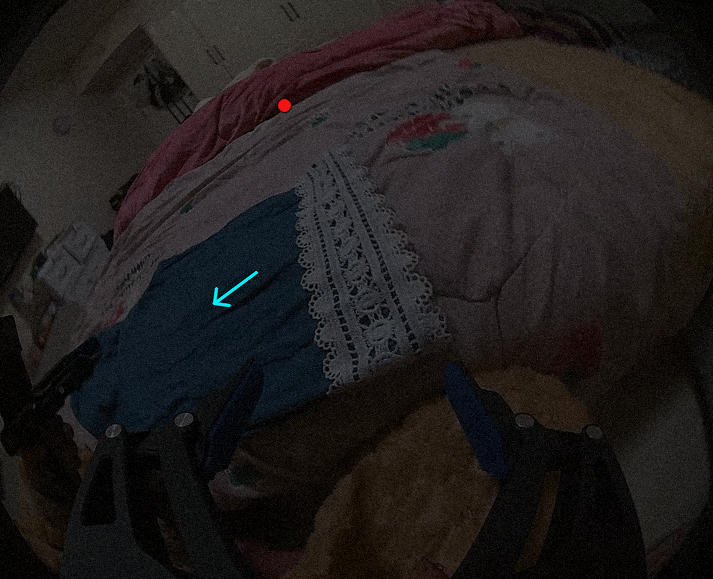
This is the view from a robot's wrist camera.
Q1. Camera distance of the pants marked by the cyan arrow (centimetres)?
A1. roughly 20.2cm

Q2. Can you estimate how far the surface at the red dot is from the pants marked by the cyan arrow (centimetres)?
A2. roughly 76.1cm

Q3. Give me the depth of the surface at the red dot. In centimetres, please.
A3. roughly 67.6cm

